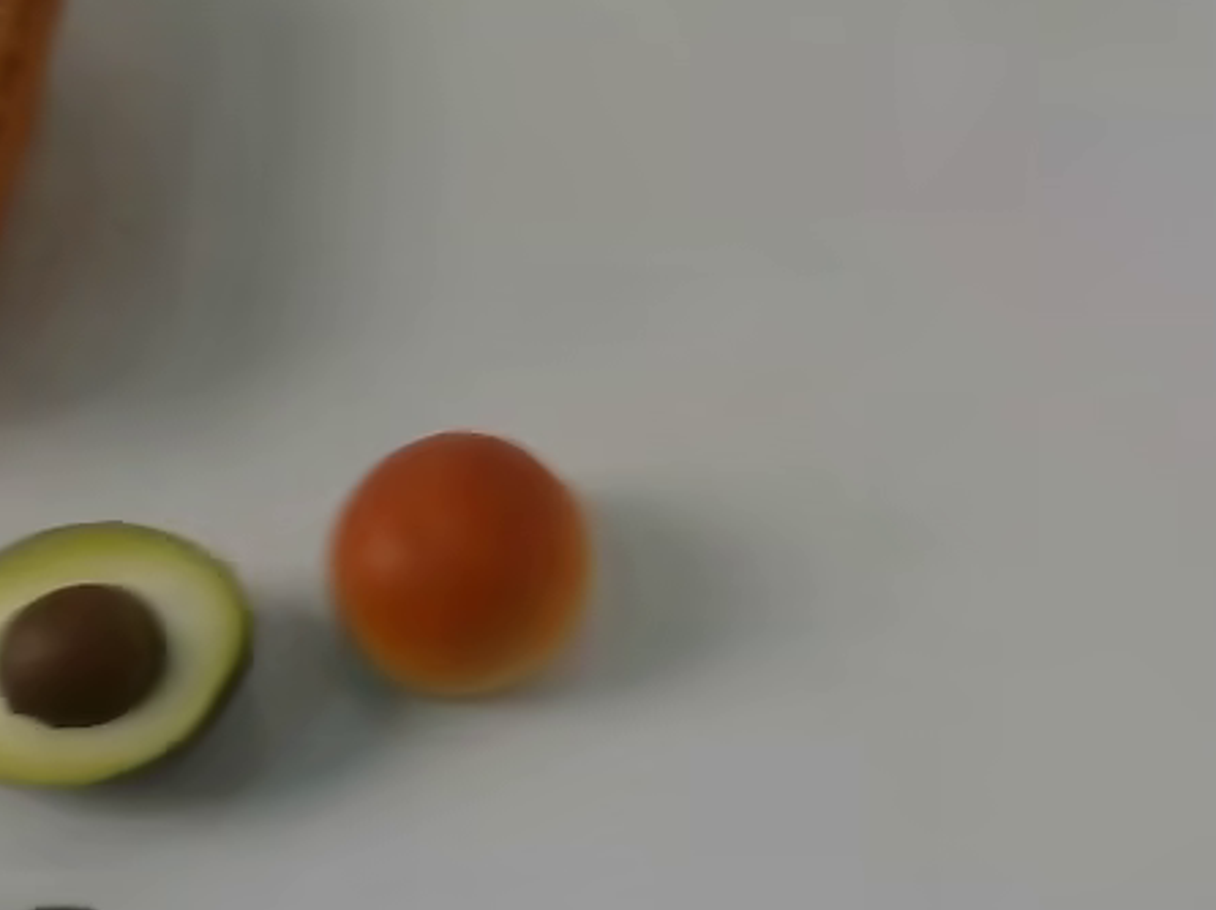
The width of the orange-red round fruit near column 459, row 562 is 6.6 centimetres.
The halved avocado near column 64, row 655 has a depth from the camera of 38.2 centimetres.
The direct distance between the orange-red round fruit near column 459, row 562 and the halved avocado near column 64, row 655 works out to 9.3 centimetres.
